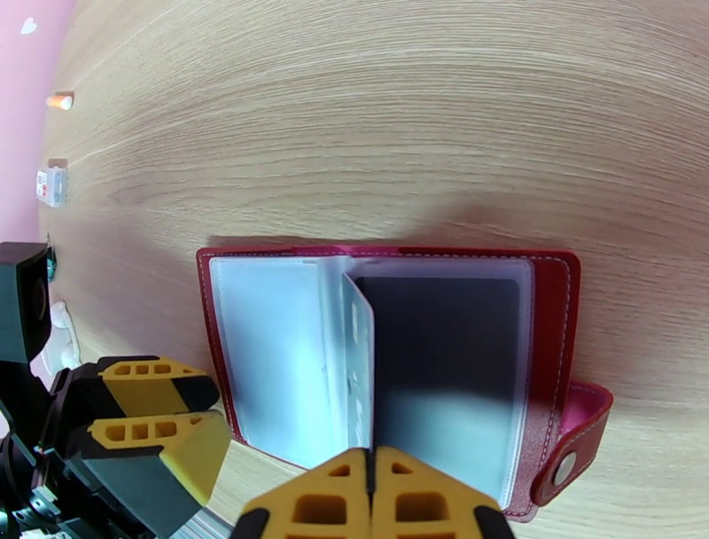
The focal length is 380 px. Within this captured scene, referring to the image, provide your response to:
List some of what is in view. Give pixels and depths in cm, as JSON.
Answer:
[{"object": "dark-red card holder", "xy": [566, 292], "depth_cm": 8.7}]

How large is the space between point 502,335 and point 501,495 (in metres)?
0.056

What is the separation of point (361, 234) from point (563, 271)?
0.227ft

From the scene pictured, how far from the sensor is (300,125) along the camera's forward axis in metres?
0.133

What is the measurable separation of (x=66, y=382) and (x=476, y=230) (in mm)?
200

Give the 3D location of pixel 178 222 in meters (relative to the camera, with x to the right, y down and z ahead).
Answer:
(-0.101, -0.030, 0.179)

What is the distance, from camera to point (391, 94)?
115 mm

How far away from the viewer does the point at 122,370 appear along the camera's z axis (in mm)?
159

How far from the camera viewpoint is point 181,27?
160 millimetres

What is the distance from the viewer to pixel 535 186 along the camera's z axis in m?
0.100

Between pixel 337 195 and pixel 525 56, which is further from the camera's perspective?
pixel 337 195

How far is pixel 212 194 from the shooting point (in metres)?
0.162

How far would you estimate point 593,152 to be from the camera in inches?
3.52

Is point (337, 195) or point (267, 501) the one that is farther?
point (337, 195)

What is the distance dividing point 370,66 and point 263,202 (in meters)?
0.070

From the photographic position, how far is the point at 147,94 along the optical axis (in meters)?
0.182

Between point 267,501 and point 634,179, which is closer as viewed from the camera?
point 267,501

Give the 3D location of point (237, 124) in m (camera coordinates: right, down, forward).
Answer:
(-0.058, -0.068, 0.148)
